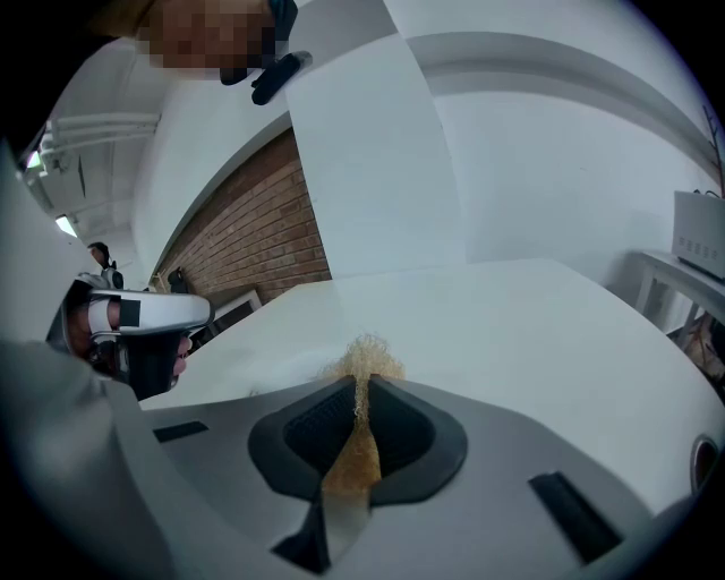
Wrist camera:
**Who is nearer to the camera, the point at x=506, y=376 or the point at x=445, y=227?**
the point at x=506, y=376

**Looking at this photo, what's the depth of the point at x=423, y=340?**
~20.5 centimetres

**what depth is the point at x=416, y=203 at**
~38.8 centimetres

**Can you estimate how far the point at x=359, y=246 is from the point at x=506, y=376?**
~44.2 centimetres

